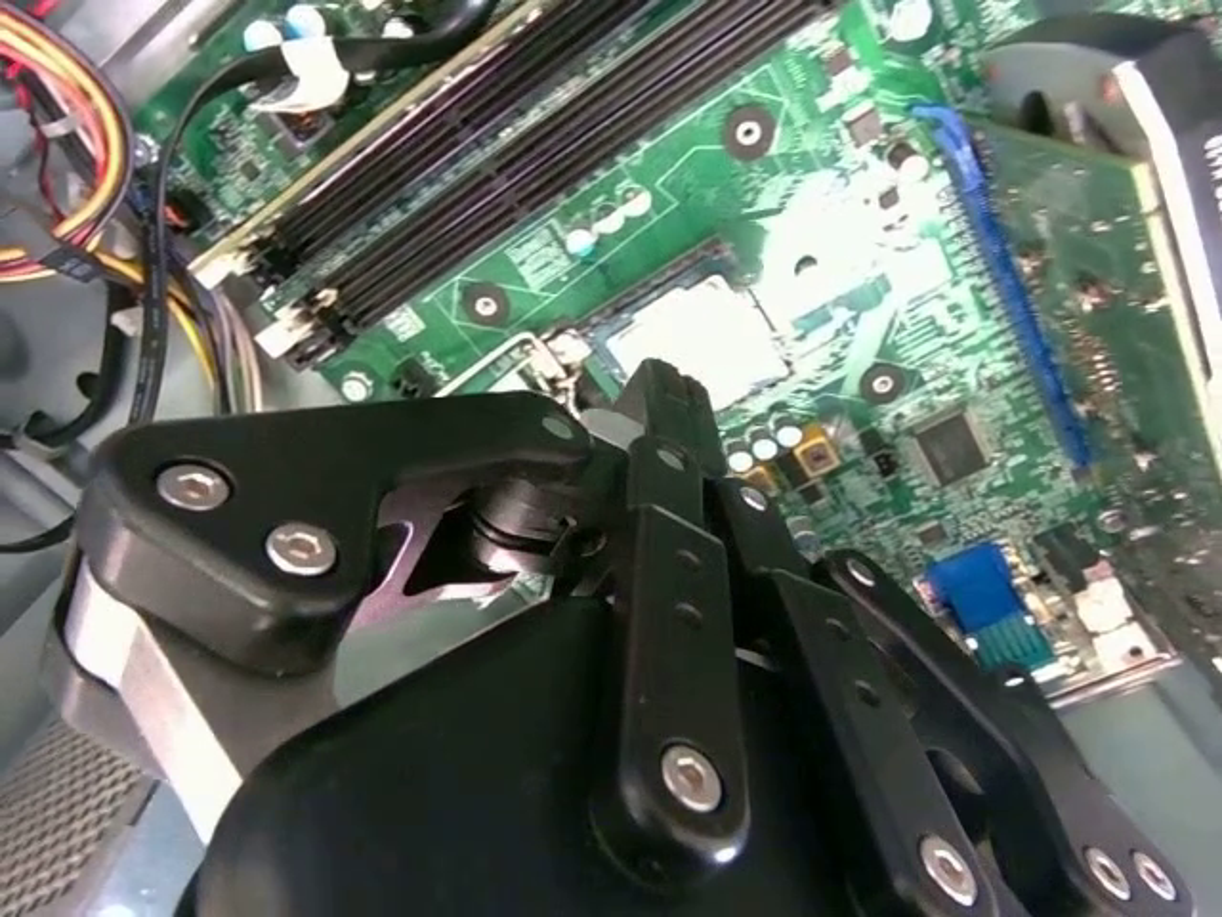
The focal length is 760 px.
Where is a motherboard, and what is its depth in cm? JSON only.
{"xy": [919, 295], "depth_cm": 18.8}
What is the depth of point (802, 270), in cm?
18.4
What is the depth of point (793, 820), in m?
0.072
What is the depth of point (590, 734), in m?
0.071
